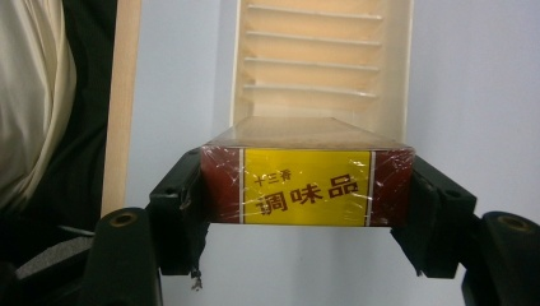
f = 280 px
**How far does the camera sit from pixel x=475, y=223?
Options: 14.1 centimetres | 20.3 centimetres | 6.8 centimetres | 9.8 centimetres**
6.8 centimetres

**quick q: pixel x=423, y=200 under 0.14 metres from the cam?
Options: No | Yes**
Yes

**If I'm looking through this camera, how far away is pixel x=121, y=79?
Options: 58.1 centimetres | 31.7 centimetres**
31.7 centimetres

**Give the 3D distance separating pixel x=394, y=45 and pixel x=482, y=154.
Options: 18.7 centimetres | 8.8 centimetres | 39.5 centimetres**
18.7 centimetres

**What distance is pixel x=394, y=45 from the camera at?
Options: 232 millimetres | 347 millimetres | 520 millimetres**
232 millimetres

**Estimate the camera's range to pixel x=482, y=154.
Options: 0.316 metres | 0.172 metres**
0.316 metres

